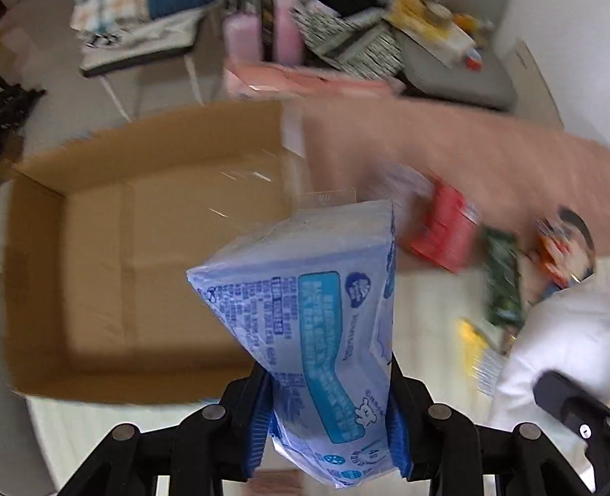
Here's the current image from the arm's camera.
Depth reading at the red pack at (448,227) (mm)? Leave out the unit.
347

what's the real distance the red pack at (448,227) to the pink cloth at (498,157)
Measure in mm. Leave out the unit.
173

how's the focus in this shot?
the picture is a bit soft, with the background looking blurry.

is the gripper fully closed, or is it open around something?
it's partly open, with its fingers closed around a package.

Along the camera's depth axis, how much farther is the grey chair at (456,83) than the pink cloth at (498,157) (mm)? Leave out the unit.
354

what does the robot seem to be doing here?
packing items into a cardboard box

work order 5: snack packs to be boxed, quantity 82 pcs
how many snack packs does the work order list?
82 pcs

